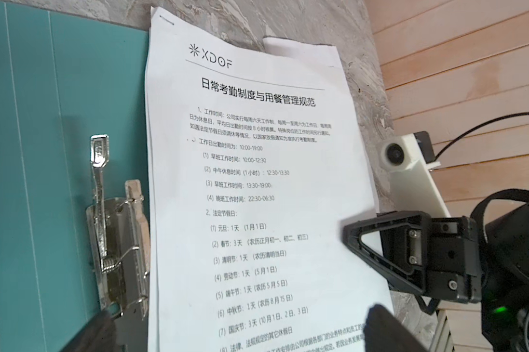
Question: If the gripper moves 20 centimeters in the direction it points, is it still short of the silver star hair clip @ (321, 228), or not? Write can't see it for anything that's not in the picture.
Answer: can't see it

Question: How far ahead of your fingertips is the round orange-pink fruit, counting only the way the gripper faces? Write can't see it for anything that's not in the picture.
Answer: can't see it

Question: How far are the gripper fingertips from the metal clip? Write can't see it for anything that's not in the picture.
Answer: about 11.3 centimeters

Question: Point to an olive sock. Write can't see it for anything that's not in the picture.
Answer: can't see it

